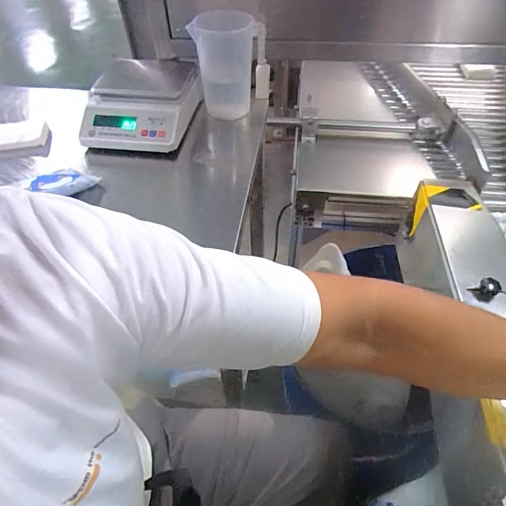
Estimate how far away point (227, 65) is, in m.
0.73
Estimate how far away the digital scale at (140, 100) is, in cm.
78.2
